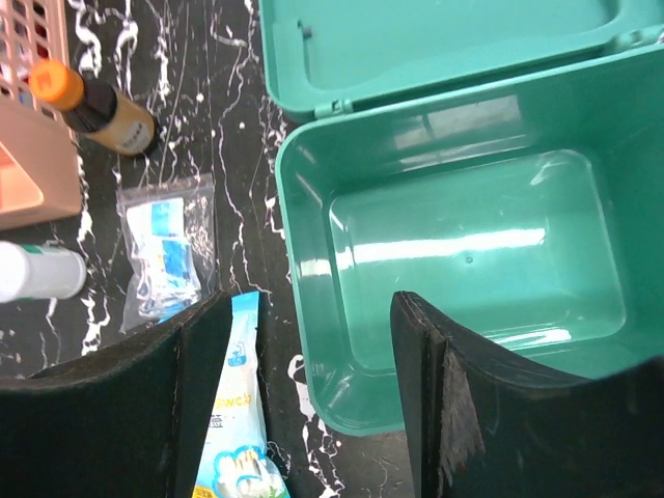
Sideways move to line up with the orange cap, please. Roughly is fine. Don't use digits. left seven inches
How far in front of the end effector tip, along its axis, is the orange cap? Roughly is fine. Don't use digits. seven inches
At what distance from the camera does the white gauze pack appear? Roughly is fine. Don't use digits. twelve inches
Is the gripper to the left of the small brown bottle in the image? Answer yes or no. no
